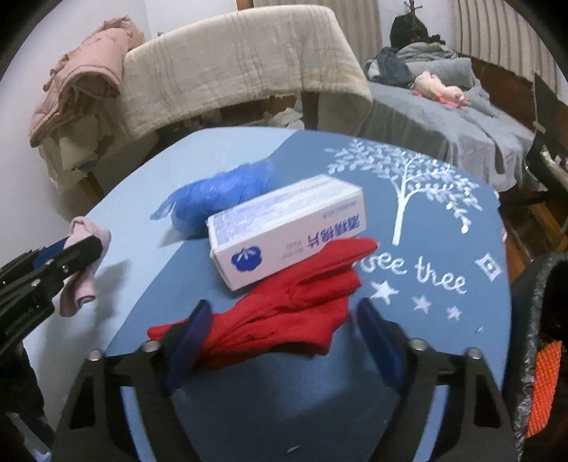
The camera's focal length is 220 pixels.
Work out how far the spot at (411, 239) is from the spot at (199, 65). (Unit: cm) Reply in plain English. Answer: approx 58.1 centimeters
please estimate depth for the spot at (379, 80)
(Unit: cm) Reply in plain English. Answer: Around 106.4 centimeters.
In this picture, how far from the camera is the spot at (254, 93)? (Unit: cm) Reply in plain English. Answer: I'd say 46.4 centimeters.
am i right that the spot at (199, 65) is further from camera than the spot at (255, 263) Answer: yes
distance from camera to the spot at (101, 214)? (Unit: cm) Reply in plain English. Answer: That's 25.9 centimeters.
What's the length of the vector from the spot at (379, 80) to the spot at (101, 214)? (Unit: cm) Reply in plain English. Answer: roughly 161.8 centimeters
